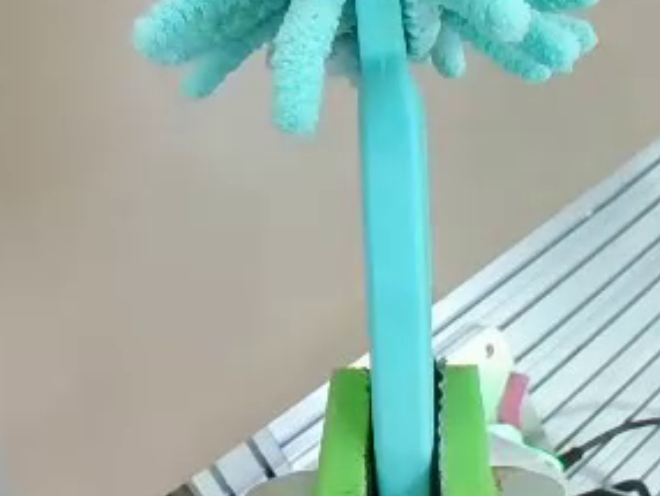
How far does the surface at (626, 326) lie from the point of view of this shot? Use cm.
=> ~68.5 centimetres
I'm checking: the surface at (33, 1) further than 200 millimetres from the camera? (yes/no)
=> Yes
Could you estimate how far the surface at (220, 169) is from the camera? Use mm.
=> ~381 millimetres
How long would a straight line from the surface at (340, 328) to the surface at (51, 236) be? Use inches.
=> ~5.7 inches
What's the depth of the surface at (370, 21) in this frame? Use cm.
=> ~12.3 centimetres
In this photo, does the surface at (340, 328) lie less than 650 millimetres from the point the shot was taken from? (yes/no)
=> Yes
